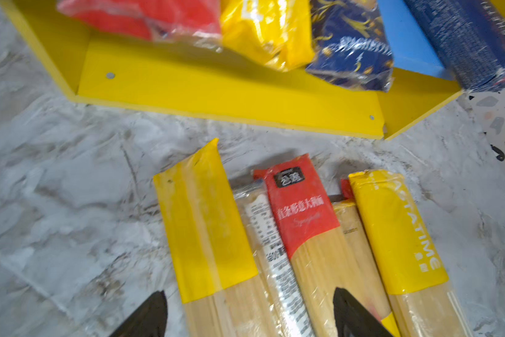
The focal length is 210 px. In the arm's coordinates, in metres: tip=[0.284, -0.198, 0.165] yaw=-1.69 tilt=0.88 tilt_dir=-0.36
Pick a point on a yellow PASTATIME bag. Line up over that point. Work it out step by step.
Yellow PASTATIME bag: at (214, 264)
Going straight down, the gripper lands at: (214, 290)
Gap right in the image ≈ -0.003 m
Gap up in the image ≈ 0.022 m
Image right, in the arm's axes = (cos(yaw), sin(yaw)) = (cos(-1.69), sin(-1.69)) = (-0.119, -0.993)
Image up, in the arm's axes = (-sin(yaw), cos(yaw)) = (0.993, -0.119)
Move = gap right · image right + gap up · image up = -0.003 · (-0.119, -0.993) + 0.022 · (0.993, -0.119) = (0.022, 0.000) m
Target = tip + move = (0.284, -0.198) + (0.022, 0.000) = (0.306, -0.198) m
Distance to move = √(0.022² + 0.000²) = 0.022 m
Lined up already (within 0.02 m)? 0.022 ≥ 0.02, so no
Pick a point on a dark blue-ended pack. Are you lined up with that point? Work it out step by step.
Dark blue-ended pack: at (353, 62)
Going straight down, the gripper lands at: (214, 290)
Gap right in the image ≈ 0.082 m
Gap up in the image ≈ 0.159 m
Image right, in the arm's axes = (cos(yaw), sin(yaw)) = (cos(-1.69), sin(-1.69)) = (-0.119, -0.993)
Image up, in the arm's axes = (-sin(yaw), cos(yaw)) = (0.993, -0.119)
Move = gap right · image right + gap up · image up = 0.082 · (-0.119, -0.993) + 0.159 · (0.993, -0.119) = (0.148, -0.100) m
Target = tip + move = (0.284, -0.198) + (0.148, -0.100) = (0.432, -0.298) m
Distance to move = √(0.148² + (-0.100)²) = 0.179 m
Lined up (within 0.02 m)? 0.179 ≥ 0.02, so no
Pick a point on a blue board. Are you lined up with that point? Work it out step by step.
Blue board: at (414, 54)
Going straight down, the gripper lands at: (214, 290)
Gap right in the image ≈ 0.197 m
Gap up in the image ≈ 0.231 m
Image right, in the arm's axes = (cos(yaw), sin(yaw)) = (cos(-1.69), sin(-1.69)) = (-0.119, -0.993)
Image up, in the arm's axes = (-sin(yaw), cos(yaw)) = (0.993, -0.119)
Move = gap right · image right + gap up · image up = 0.197 · (-0.119, -0.993) + 0.231 · (0.993, -0.119) = (0.206, -0.223) m
Target = tip + move = (0.284, -0.198) + (0.206, -0.223) = (0.490, -0.421) m
Distance to move = √(0.206² + (-0.223)²) = 0.304 m
Lined up (within 0.02 m)? 0.304 ≥ 0.02, so no
